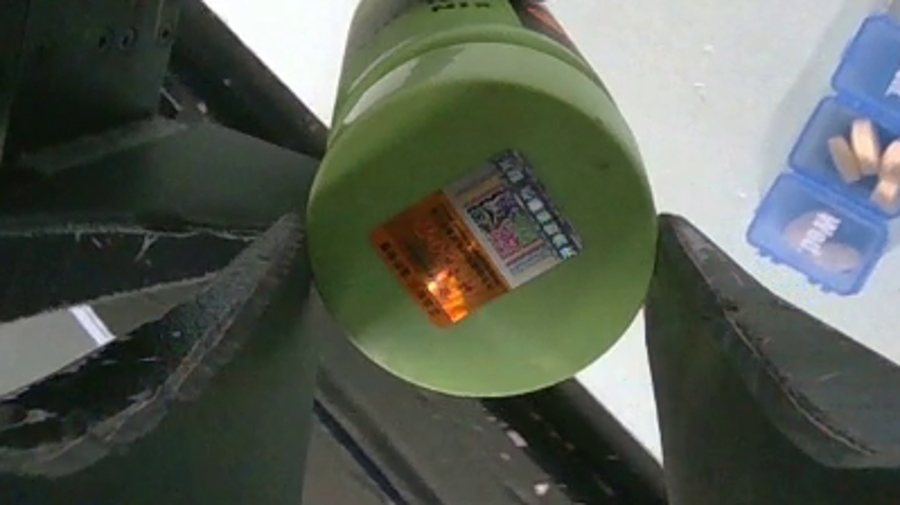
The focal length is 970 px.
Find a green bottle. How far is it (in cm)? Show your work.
Position in the image: (479, 195)
Opposite edges: (323, 158), (655, 238)
Size in pixels = √((655 − 323)² + (238 − 158)²) = 342 px
Real size ≈ 4.7 cm
Distance from the camera = focal length × real size ÷ size in pixels = 970 × 4.7 ÷ 342 = 13.3 cm
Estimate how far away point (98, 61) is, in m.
0.188
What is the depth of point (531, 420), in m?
0.384
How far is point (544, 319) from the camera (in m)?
0.138
